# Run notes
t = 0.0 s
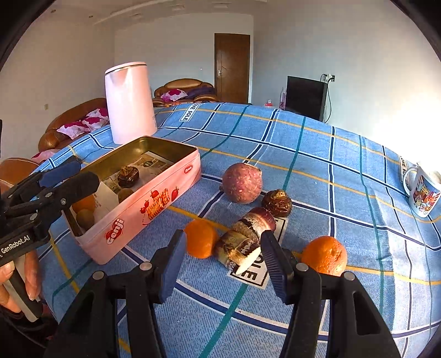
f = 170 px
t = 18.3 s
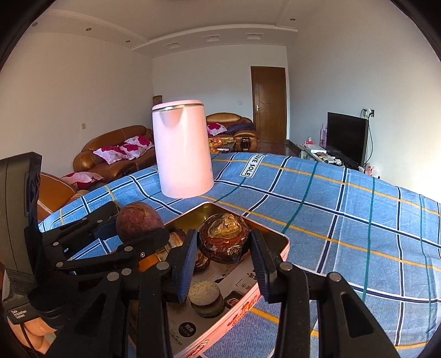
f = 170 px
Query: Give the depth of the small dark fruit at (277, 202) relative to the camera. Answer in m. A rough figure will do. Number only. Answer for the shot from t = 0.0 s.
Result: 0.19
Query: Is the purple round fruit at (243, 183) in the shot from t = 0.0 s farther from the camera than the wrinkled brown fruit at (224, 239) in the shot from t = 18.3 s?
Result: yes
